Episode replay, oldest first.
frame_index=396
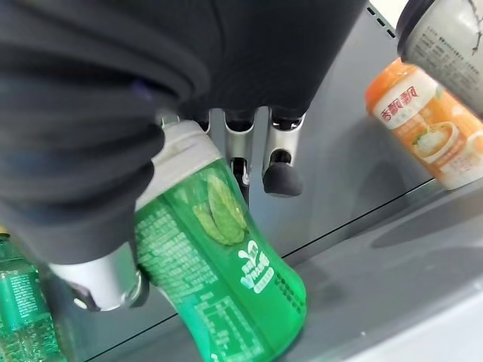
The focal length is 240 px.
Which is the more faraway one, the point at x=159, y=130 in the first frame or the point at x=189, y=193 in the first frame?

The point at x=189, y=193 in the first frame.

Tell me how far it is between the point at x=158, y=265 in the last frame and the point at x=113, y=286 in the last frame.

0.018 m.

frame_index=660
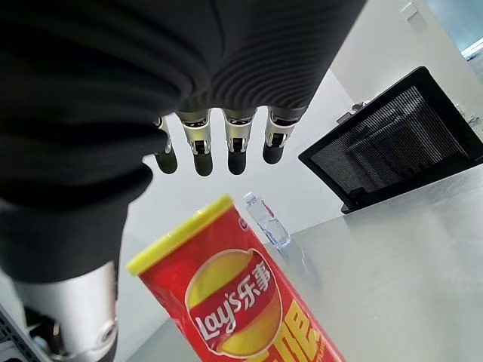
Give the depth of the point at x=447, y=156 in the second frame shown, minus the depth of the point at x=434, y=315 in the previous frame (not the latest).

0.645 m.

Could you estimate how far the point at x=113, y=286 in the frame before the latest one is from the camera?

0.077 m.

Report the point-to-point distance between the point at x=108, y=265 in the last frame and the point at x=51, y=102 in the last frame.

0.045 m.

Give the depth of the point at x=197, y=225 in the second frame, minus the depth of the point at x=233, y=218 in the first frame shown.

0.022 m.

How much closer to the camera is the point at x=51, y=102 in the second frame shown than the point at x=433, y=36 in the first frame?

0.087 m.

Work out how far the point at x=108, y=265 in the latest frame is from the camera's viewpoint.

0.068 m.

